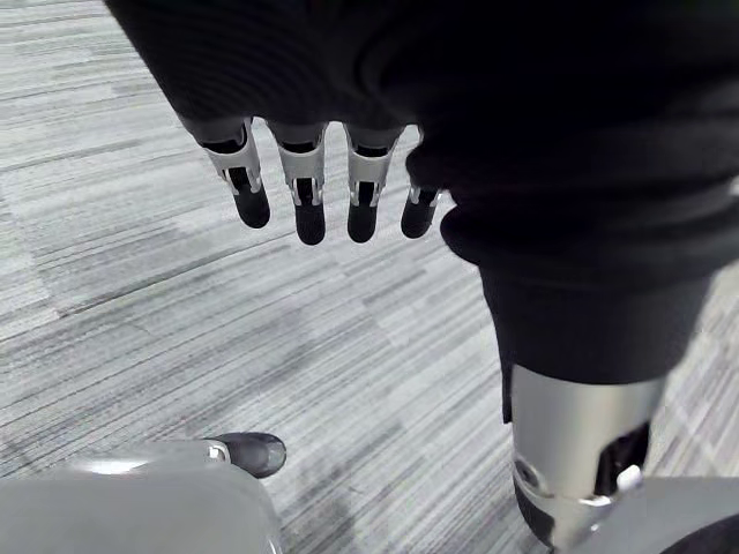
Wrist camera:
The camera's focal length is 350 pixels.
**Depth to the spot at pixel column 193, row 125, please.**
From the lens, the spot at pixel column 193, row 125 is about 88 mm away.

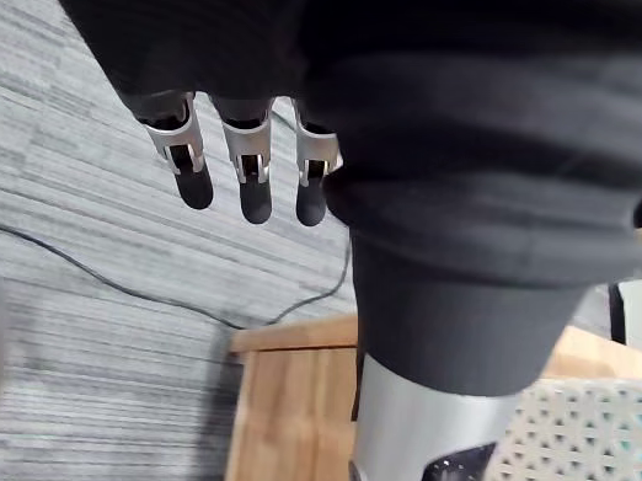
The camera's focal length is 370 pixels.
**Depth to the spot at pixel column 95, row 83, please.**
From the lens, the spot at pixel column 95, row 83 is about 617 mm away.

